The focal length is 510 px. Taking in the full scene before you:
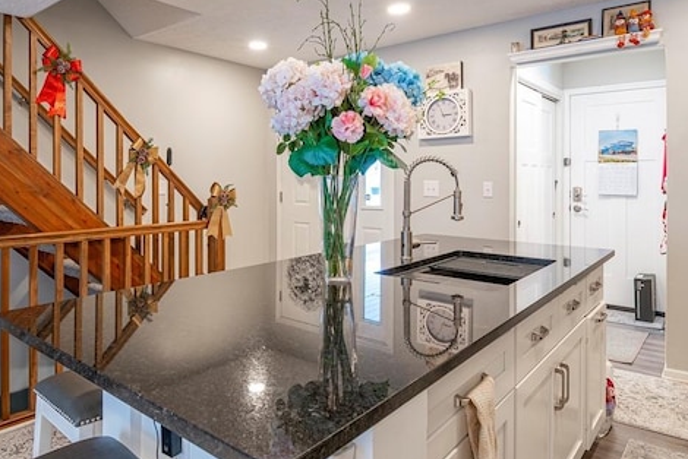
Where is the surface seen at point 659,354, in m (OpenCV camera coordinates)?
(2.16, 0.86, 3.80)

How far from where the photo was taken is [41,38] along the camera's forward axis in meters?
2.58

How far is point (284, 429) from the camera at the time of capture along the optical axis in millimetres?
693

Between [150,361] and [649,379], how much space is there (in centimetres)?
335

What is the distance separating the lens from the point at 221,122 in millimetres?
4643

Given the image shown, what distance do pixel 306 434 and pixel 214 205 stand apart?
288 cm

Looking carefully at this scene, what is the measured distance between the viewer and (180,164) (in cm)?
429

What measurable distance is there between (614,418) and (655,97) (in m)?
3.09

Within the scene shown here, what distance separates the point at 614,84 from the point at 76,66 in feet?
14.6

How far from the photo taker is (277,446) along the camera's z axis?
25.5 inches

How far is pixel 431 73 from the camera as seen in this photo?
13.5 feet

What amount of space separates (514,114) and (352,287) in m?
2.82

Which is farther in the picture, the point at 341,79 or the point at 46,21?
the point at 46,21

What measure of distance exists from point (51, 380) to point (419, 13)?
3147mm

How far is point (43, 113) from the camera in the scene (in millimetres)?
3144

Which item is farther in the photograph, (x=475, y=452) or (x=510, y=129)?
(x=510, y=129)

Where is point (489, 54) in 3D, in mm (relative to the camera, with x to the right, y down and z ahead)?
(1070, -1303, 3848)

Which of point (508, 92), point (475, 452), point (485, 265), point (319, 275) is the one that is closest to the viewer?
point (475, 452)

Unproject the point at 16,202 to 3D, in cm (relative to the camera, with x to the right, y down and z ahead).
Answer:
(-163, -13, 239)

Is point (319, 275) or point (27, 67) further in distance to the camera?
point (27, 67)

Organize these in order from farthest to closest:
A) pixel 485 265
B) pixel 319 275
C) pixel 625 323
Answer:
pixel 625 323 > pixel 485 265 > pixel 319 275

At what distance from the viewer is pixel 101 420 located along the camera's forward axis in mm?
1223

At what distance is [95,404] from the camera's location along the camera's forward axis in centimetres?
122
